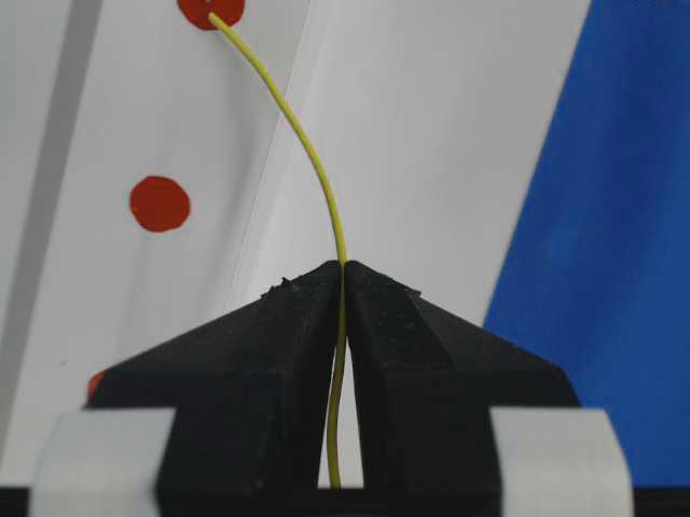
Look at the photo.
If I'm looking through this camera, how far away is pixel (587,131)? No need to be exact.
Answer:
9 in
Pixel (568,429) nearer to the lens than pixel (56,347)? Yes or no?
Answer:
yes
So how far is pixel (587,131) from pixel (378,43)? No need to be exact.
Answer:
3 in
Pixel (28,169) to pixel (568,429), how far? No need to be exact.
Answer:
7 in
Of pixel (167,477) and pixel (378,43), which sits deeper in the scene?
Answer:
pixel (378,43)
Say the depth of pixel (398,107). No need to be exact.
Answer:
9 in
